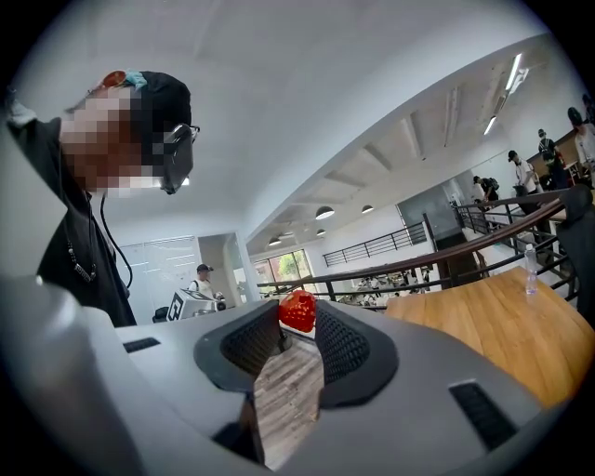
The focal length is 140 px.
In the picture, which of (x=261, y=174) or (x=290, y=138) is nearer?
(x=290, y=138)

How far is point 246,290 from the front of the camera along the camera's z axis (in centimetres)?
253.3

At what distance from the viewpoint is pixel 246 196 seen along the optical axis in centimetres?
241.2

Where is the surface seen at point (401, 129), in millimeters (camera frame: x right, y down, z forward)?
(2181, -2257, 2188)

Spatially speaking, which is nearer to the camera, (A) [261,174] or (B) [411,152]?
(A) [261,174]

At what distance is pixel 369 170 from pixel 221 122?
3.883m

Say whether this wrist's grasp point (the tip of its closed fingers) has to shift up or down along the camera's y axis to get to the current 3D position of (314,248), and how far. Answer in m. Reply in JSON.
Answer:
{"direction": "down", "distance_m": 0.607}

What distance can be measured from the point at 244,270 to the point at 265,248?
7.996 ft

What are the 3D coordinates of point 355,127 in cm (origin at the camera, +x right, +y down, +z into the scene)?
(42.4, -80.8, 86.7)

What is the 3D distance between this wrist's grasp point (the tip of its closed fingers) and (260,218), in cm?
208.2

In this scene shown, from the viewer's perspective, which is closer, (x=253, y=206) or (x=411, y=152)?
(x=253, y=206)

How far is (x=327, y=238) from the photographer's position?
6.582m

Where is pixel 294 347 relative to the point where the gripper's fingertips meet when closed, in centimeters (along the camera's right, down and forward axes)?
(-5.8, 141.4, 144.4)

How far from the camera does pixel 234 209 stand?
258.7cm

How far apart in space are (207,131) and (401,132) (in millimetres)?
3669

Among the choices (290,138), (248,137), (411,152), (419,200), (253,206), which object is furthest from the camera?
(419,200)

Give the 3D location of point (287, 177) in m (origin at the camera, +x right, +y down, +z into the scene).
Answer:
(-0.130, -0.661, 1.531)

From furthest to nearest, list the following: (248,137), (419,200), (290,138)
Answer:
(419,200)
(248,137)
(290,138)

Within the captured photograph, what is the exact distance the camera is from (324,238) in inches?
264.44

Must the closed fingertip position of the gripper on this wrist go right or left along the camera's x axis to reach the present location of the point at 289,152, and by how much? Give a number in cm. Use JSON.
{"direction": "left", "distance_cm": 10.2}

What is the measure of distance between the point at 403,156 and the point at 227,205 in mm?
4815

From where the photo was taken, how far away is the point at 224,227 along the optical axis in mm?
2376

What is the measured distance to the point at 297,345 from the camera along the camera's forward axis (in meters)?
1.574

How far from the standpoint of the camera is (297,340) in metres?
1.696

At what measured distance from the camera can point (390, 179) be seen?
4117 millimetres

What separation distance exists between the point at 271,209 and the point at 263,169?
24.44 inches

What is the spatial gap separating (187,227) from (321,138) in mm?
2364
